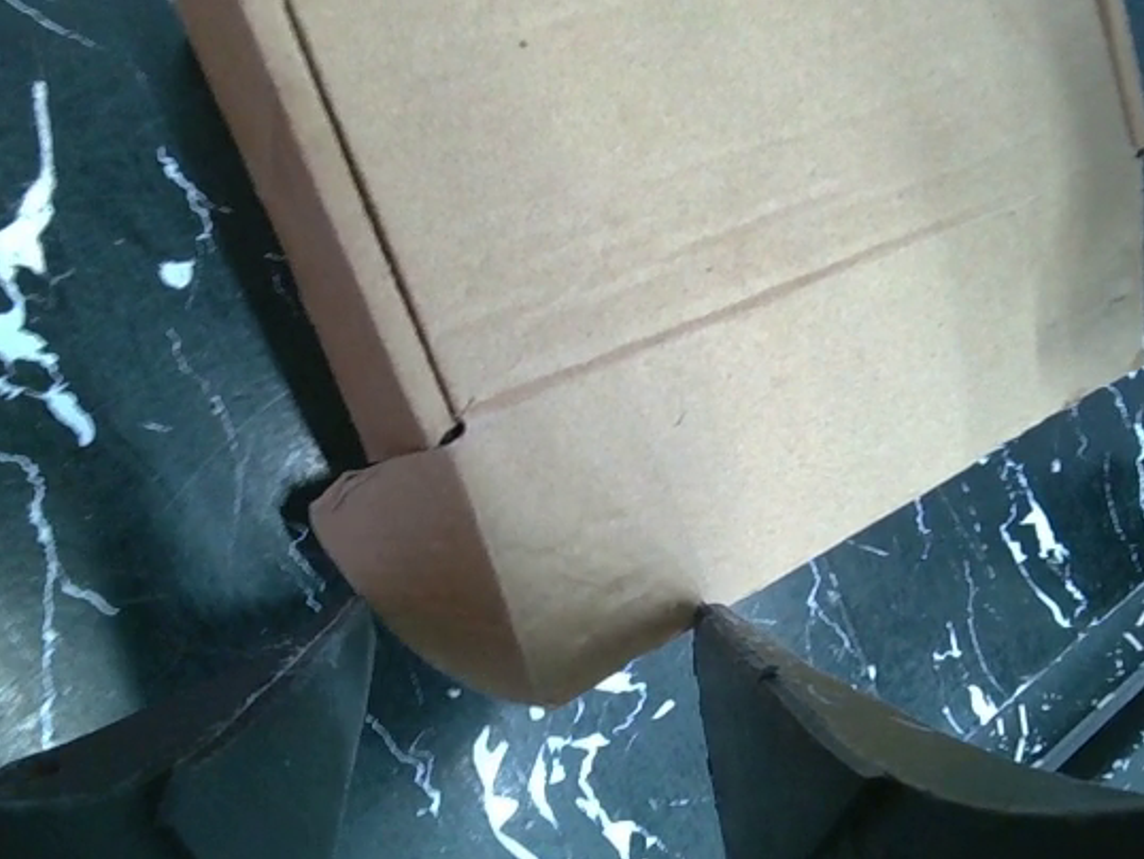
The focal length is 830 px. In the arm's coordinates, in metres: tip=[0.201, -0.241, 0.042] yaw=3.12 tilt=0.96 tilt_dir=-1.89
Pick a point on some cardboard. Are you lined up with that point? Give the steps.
Cardboard: pixel (675, 281)
Going straight down, the gripper lands at: (528, 621)
Offset right in the image ≈ 0.018 m
Offset up in the image ≈ 0.058 m
Image right, in the arm's axes = (cos(yaw), sin(yaw)) = (cos(3.12), sin(3.12)) = (-1.000, 0.022)
Image up, in the arm's axes = (-sin(yaw), cos(yaw)) = (-0.022, -1.000)
Move = offset right × image right + offset up × image up = 0.018 × (-1.000, 0.022) + 0.058 × (-0.022, -1.000) = (-0.019, -0.058) m
Goal = tip + move = (0.201, -0.241) + (-0.019, -0.058) = (0.182, -0.299) m
Distance to move = √((-0.019)² + (-0.058)²) = 0.061 m
Lined up (within 0.02 m)? 0.061 ≥ 0.02, so no
